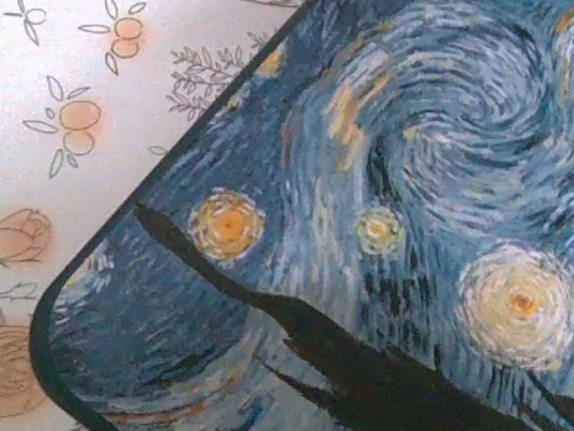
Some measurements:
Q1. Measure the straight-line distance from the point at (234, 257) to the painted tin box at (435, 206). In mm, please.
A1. 41 mm

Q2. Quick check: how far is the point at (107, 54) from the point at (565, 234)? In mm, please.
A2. 155 mm

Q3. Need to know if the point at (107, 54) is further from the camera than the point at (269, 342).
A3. Yes

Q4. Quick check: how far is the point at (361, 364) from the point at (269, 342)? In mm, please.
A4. 17 mm

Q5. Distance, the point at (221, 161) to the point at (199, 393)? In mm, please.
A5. 43 mm

